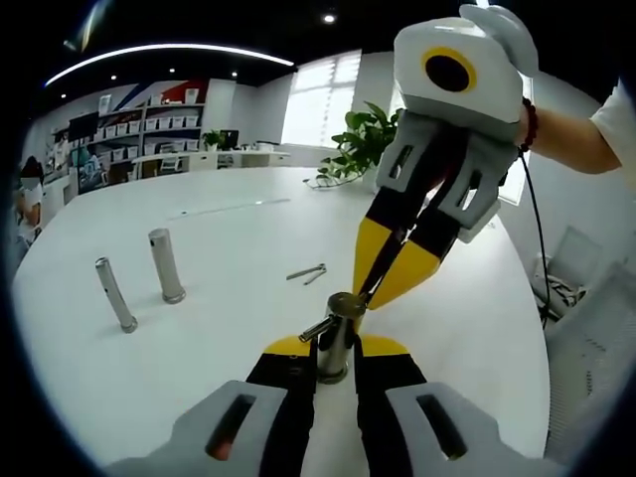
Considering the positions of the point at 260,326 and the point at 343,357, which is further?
the point at 260,326

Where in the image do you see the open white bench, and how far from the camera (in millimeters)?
[230, 229], 300 millimeters

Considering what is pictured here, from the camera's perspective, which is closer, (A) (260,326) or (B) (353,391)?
(B) (353,391)

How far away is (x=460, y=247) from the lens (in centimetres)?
40.5

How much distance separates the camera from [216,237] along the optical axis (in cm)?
27.1

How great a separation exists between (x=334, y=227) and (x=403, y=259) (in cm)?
27.9

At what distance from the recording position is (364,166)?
0.703 metres

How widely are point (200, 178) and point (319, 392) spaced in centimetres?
78.2

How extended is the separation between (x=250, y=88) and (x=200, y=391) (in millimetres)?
6146

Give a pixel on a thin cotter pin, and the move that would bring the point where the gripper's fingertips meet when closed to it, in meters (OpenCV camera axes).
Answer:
(316, 329), offset (-0.011, -0.016, -0.021)

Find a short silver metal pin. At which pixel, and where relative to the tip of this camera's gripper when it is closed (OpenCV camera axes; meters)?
(338, 333), offset (-0.001, -0.012, -0.016)

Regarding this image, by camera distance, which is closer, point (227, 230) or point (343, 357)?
point (343, 357)

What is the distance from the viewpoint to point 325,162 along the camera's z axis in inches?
30.11

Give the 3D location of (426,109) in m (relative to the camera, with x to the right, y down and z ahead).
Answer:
(0.059, -0.083, 0.103)

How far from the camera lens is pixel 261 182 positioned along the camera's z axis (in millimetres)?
660

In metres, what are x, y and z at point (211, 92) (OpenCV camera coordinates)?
(-2.921, -3.591, 3.446)

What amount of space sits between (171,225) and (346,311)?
0.336m

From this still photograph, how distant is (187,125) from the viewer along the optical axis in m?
3.381

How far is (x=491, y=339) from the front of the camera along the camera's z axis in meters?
0.160

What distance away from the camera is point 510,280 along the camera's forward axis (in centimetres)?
29.2
